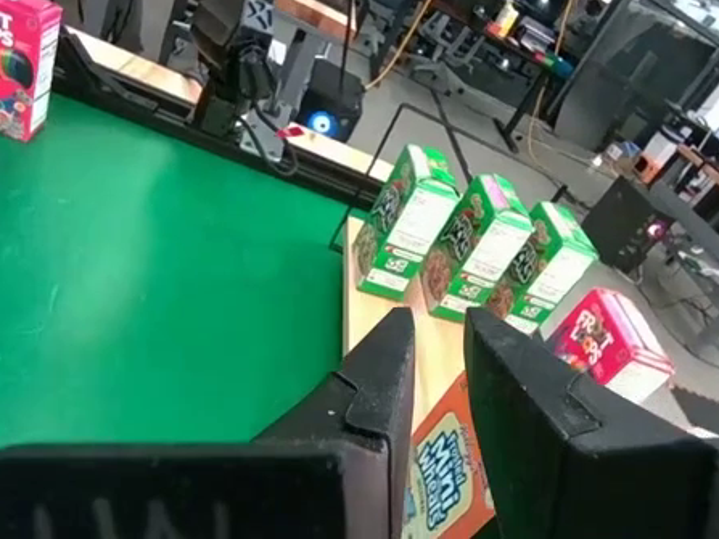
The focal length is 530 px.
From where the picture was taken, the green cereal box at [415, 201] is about 417 mm away.
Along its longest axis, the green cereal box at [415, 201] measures 136 mm.
